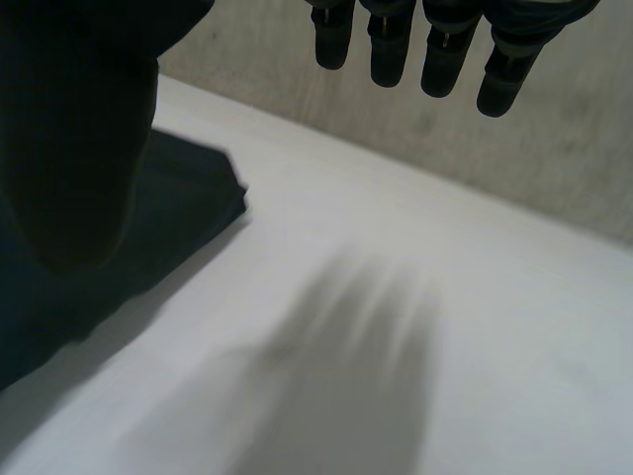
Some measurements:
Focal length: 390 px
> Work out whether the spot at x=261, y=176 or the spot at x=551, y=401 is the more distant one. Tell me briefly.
It would be the spot at x=261, y=176.
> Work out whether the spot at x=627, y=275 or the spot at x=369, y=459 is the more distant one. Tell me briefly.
It would be the spot at x=627, y=275.
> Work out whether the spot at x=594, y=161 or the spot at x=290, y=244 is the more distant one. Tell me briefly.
It would be the spot at x=594, y=161.
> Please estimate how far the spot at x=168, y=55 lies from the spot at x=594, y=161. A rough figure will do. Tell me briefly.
It's about 765 millimeters.
